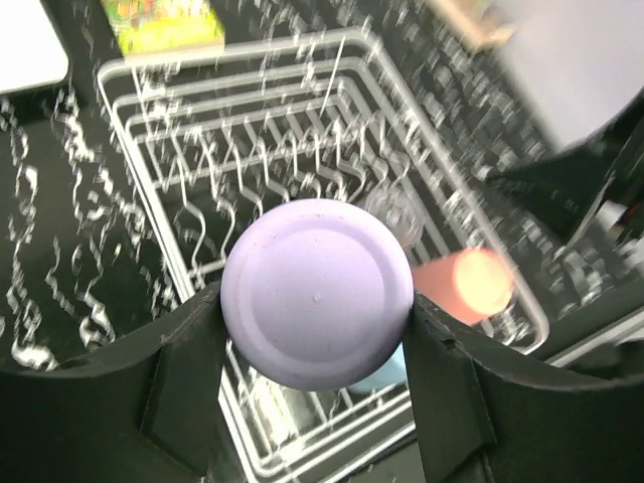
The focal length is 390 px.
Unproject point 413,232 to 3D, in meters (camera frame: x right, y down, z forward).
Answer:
(0.089, -0.012, 0.388)

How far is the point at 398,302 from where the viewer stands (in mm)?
123

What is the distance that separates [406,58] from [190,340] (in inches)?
26.17

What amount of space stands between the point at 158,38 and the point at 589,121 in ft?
2.320

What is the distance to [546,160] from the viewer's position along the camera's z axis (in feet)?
0.831

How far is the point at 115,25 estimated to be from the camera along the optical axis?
48.5cm

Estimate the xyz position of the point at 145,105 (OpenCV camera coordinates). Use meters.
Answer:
(-0.221, -0.174, 0.484)

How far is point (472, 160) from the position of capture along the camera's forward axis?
0.599m

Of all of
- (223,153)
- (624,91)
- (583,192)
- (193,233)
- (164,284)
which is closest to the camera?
(583,192)

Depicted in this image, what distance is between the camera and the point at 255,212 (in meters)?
0.470

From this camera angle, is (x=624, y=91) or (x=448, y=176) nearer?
(x=448, y=176)

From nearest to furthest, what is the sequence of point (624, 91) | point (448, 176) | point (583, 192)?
point (583, 192)
point (448, 176)
point (624, 91)

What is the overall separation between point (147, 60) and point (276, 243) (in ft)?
1.602

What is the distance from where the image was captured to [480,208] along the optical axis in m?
0.567

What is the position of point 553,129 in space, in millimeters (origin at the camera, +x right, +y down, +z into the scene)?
(410, -206, 691)

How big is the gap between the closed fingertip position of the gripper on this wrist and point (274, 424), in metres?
0.293

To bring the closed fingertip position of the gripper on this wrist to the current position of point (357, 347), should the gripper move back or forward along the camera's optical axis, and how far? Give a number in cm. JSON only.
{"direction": "back", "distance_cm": 2.7}

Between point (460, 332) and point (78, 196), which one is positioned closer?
point (460, 332)

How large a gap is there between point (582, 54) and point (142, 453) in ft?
2.776

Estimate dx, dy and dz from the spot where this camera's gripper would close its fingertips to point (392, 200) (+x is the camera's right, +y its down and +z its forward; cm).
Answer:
(7.2, -6.4, 24.6)

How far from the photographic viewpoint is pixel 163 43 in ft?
1.619

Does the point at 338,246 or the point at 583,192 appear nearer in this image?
the point at 338,246

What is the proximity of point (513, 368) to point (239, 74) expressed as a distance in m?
0.556

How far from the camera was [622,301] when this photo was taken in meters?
0.585

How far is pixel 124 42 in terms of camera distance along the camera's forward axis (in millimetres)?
479

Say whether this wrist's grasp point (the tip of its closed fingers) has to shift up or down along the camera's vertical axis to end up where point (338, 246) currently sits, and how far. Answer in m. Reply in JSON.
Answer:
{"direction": "up", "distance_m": 0.019}
